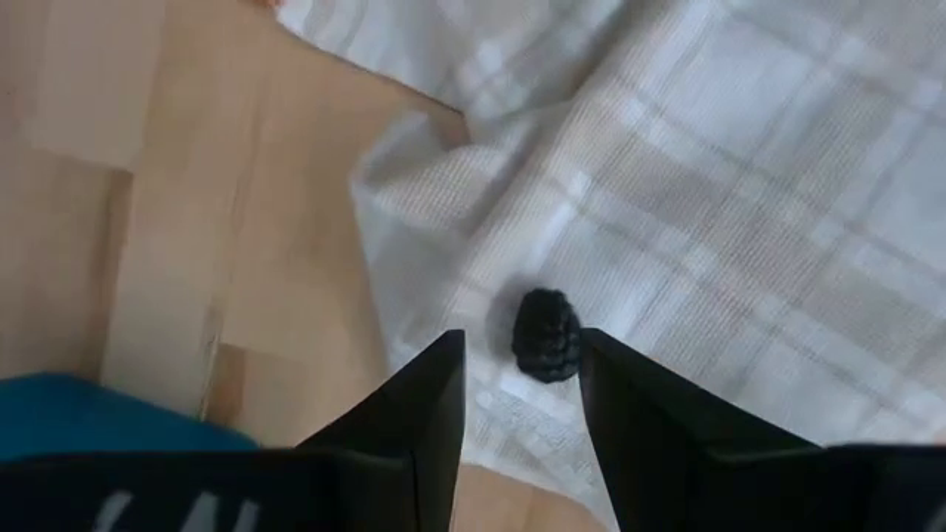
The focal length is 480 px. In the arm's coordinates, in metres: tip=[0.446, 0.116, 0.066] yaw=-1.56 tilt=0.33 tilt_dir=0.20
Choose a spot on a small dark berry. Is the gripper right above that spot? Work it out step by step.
Small dark berry: at (546, 333)
Going straight down, the gripper lands at: (525, 322)
Error right in the picture ≈ 0.006 m
Error up in the picture ≈ -0.003 m
Picture right, in the arm's axes = (cos(yaw), sin(yaw)) = (cos(-1.56), sin(-1.56)) = (0.011, -1.000)
Picture up, in the arm's axes = (-sin(yaw), cos(yaw)) = (1.000, 0.011)
Move = error right · picture right + error up · picture up = 0.006 · (0.011, -1.000) + (-0.003) · (1.000, 0.011) = (-0.003, -0.006) m
Goal = tip + move = (0.446, 0.116) + (-0.003, -0.006) = (0.443, 0.110) m
Distance to move = √((-0.003)² + (-0.006)²) = 0.007 m
Lined up (within 0.02 m)? 0.007 < 0.02, so yes
